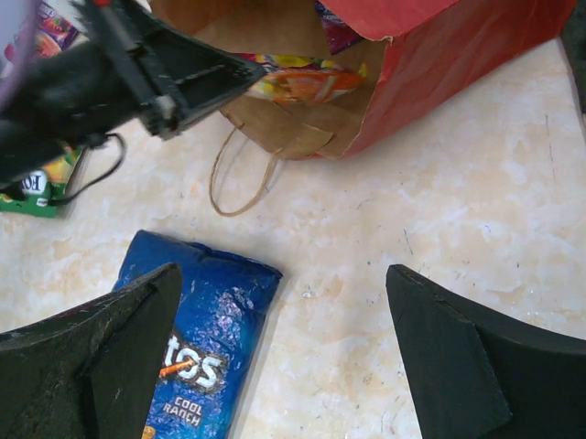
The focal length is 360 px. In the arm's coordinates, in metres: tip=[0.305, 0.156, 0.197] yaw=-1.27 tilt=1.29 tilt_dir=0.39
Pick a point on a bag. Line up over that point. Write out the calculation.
Bag: at (428, 48)
Where the gripper would land: (352, 324)
Error right in the picture ≈ 0.076 m
Error up in the picture ≈ 0.127 m
Picture right, in the arm's axes = (cos(yaw), sin(yaw)) = (cos(-1.27), sin(-1.27)) = (0.296, -0.955)
Picture up, in the arm's axes = (-sin(yaw), cos(yaw)) = (0.955, 0.296)
Move = error right × picture right + error up × picture up = 0.076 × (0.296, -0.955) + 0.127 × (0.955, 0.296) = (0.144, -0.035) m
Goal = tip + move = (0.305, 0.156) + (0.144, -0.035) = (0.449, 0.121) m
Length of the move = √(0.144² + (-0.035)²) = 0.148 m
Lined up before the move (within 0.02 m)? 0.148 ≥ 0.02, so no
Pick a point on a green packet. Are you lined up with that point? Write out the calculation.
Green packet: at (48, 183)
Where the gripper would land: (352, 324)
Error right in the picture ≈ -0.369 m
Error up in the picture ≈ 0.185 m
Picture right, in the arm's axes = (cos(yaw), sin(yaw)) = (cos(-1.27), sin(-1.27)) = (0.296, -0.955)
Picture up, in the arm's axes = (-sin(yaw), cos(yaw)) = (0.955, 0.296)
Move = error right × picture right + error up × picture up = -0.369 × (0.296, -0.955) + 0.185 × (0.955, 0.296) = (0.067, 0.407) m
Goal = tip + move = (0.305, 0.156) + (0.067, 0.407) = (0.372, 0.563) m
Length of the move = √(0.067² + 0.407²) = 0.412 m
Lined up (within 0.02 m)? 0.412 ≥ 0.02, so no
